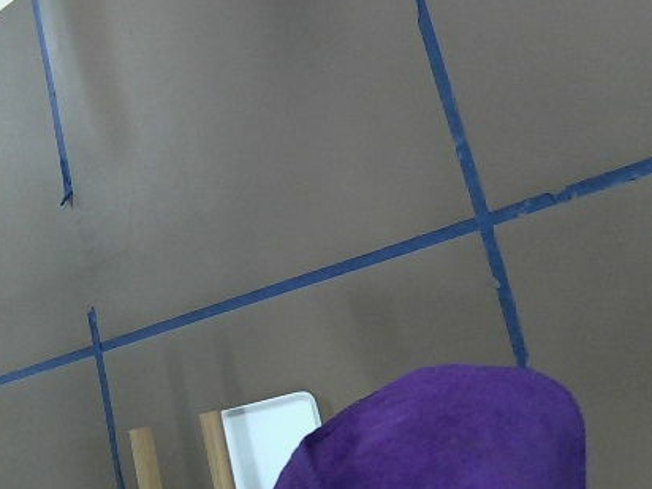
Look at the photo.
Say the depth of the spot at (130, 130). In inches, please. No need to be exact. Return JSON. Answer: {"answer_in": 28}
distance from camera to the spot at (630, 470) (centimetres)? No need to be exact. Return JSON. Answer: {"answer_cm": 47}
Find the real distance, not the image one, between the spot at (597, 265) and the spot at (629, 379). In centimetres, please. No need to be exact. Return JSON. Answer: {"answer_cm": 8}
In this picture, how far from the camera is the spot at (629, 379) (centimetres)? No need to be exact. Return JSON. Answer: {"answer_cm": 47}
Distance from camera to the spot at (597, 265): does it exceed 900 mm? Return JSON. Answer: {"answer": false}
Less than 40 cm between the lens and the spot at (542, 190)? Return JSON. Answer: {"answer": false}
